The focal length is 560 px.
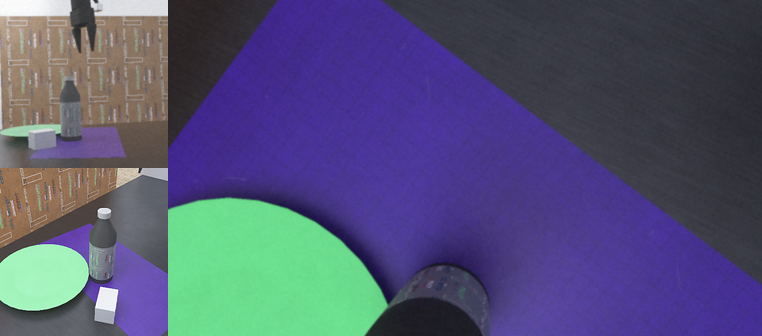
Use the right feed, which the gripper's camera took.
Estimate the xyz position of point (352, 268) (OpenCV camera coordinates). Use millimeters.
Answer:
(-80, 72, 396)

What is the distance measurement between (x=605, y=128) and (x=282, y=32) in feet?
0.827

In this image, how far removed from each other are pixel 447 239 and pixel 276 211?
12.6 centimetres

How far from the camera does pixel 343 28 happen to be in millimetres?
418

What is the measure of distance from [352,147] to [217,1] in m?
0.155

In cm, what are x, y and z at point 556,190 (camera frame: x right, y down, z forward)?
(6.7, 1.6, 40.8)

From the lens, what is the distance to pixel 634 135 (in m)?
0.406

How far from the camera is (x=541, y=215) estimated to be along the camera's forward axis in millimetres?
408

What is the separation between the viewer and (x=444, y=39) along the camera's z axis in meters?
0.414

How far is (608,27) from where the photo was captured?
0.409 m

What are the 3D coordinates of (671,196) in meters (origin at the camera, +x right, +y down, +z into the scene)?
(0.147, 0.020, 0.404)

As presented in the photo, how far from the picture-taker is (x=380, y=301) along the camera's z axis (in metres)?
0.393

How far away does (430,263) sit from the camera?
1.351ft

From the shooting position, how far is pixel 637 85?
0.407 meters

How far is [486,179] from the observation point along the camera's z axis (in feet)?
1.347
